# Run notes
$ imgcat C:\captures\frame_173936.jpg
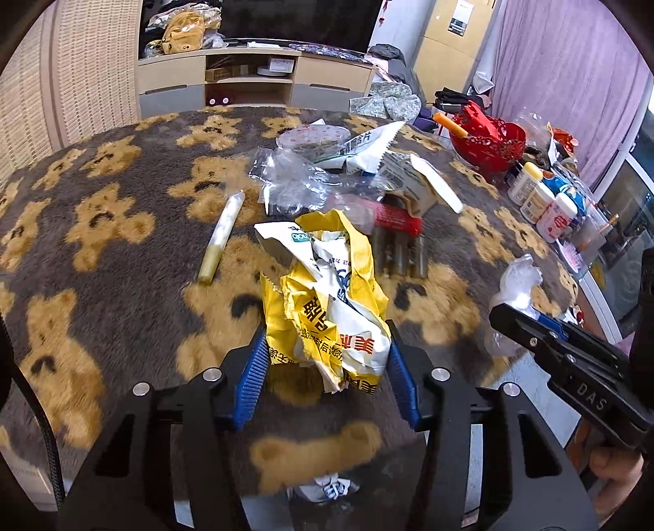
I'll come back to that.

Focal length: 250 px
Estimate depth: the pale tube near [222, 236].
19.2 centimeters
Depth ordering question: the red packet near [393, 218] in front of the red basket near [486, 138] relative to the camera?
yes
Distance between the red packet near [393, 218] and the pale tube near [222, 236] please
15.0 centimeters
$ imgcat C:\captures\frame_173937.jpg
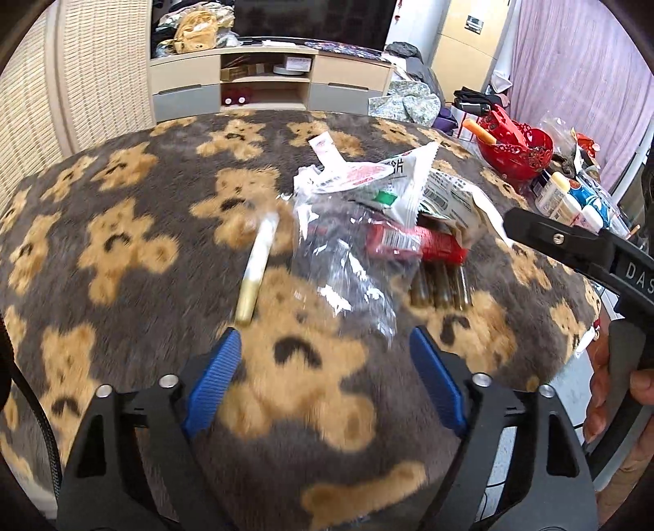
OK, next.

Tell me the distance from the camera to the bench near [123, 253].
17.0 centimeters
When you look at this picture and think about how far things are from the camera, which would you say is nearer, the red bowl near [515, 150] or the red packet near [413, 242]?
the red packet
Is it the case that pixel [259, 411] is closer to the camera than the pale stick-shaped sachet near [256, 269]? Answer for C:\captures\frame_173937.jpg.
yes
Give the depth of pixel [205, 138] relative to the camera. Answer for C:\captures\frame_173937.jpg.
30.5 centimeters
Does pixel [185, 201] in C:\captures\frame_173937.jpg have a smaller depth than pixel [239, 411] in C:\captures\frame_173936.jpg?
no
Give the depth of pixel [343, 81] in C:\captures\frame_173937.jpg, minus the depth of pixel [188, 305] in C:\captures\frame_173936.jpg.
103.2 centimeters
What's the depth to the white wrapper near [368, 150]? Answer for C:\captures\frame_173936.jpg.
18.3 centimeters
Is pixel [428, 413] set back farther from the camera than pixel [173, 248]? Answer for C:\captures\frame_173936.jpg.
no
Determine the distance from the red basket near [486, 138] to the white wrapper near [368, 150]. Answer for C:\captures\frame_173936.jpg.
43.0 centimeters
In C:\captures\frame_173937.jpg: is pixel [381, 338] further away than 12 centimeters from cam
yes
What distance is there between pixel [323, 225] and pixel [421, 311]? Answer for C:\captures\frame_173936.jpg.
11.7 centimeters
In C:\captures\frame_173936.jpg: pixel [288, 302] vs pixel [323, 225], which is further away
pixel [323, 225]
